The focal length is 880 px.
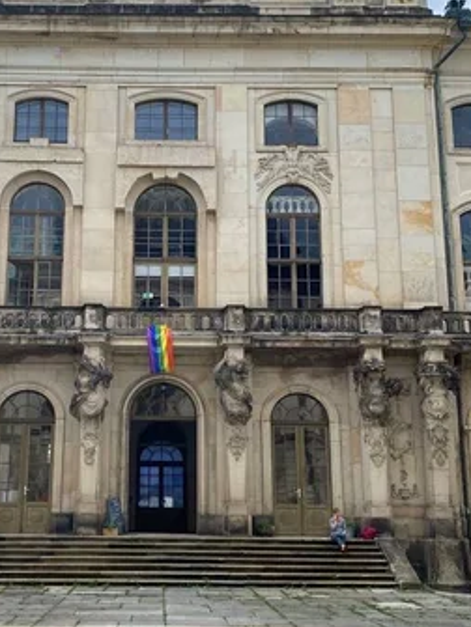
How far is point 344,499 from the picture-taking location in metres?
25.1

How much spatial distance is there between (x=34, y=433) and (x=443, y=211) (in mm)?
14217

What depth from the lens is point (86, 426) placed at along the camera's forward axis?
23856 millimetres

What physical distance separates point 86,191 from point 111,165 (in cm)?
115

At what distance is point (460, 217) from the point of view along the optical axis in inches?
1100

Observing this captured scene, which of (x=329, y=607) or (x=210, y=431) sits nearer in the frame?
(x=329, y=607)

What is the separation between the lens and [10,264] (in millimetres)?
26399

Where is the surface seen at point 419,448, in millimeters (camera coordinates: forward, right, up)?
(25260, 5176, -3828)

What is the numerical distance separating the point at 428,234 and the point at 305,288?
13.4ft

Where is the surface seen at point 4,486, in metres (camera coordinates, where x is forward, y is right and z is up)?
(24.66, -6.59, -4.94)

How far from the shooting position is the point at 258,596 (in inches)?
755

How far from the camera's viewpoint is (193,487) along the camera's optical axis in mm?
29182

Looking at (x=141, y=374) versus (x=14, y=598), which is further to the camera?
(x=141, y=374)

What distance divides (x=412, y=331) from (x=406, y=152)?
6069 mm

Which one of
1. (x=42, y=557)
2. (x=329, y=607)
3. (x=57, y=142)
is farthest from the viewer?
(x=57, y=142)

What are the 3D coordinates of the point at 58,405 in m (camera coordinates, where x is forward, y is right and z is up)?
(25.05, -5.11, -2.67)

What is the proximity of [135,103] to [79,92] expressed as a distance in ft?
6.02

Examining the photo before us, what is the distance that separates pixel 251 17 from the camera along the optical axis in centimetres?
2790

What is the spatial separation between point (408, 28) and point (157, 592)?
18945mm

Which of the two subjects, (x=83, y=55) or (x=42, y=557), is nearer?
(x=42, y=557)

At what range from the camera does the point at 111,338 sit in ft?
80.0

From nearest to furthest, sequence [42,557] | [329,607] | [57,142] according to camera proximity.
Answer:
[329,607], [42,557], [57,142]

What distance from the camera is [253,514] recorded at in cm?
2457
